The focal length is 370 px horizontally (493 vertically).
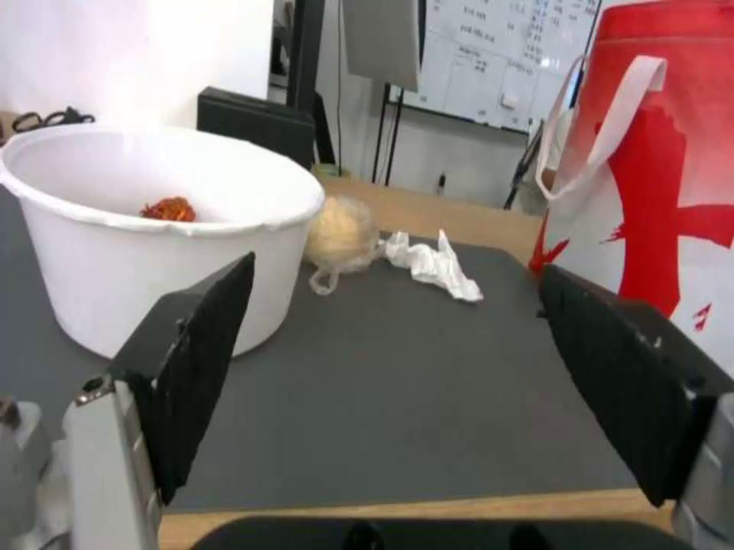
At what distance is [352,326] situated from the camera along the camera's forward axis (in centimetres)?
36.3

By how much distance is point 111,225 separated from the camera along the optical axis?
0.646 ft

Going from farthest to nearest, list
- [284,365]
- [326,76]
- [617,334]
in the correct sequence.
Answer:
[326,76]
[284,365]
[617,334]

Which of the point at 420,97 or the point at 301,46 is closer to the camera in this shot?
the point at 301,46

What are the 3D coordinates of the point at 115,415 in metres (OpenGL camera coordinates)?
(-0.047, -0.019, -0.068)

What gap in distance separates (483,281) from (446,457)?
30.3 centimetres

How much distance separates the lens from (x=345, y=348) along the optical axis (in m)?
0.33

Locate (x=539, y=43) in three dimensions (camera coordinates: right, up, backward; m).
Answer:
(1.379, 1.398, -2.929)

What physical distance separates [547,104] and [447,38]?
1029 millimetres

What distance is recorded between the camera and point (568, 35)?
9.675 ft

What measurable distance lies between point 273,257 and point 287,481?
113 mm

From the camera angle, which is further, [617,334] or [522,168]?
[522,168]

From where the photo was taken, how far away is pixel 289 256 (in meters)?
0.28

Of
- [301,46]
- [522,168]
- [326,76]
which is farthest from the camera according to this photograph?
[326,76]

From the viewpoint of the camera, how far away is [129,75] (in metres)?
0.69

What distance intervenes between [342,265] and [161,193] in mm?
197

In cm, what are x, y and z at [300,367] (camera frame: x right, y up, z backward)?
(-5.3, -5.5, -30.0)

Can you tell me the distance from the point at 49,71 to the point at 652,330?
2.975 feet

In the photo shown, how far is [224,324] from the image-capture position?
0.10 meters

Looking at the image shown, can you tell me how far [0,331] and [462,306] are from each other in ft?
1.38

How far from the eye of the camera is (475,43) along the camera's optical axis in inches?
112.83

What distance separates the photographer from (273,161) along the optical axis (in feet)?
1.24

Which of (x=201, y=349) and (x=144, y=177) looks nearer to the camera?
(x=201, y=349)
